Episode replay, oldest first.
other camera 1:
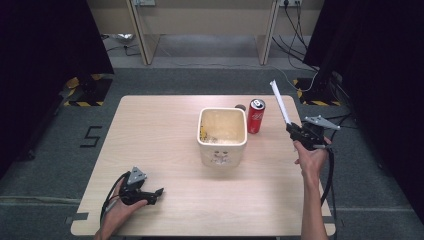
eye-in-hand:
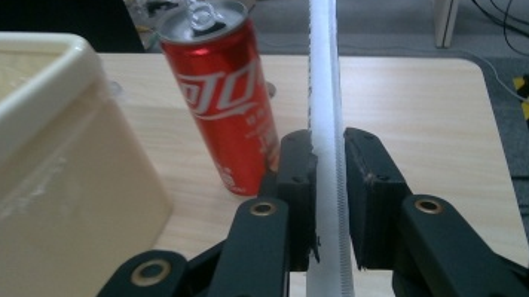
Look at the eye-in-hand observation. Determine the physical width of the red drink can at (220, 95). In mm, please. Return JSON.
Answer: {"answer_mm": 52}
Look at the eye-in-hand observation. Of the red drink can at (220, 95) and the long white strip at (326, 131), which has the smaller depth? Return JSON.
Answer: {"answer": "long white strip"}
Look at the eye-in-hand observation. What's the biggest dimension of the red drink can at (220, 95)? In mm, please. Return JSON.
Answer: {"answer_mm": 124}
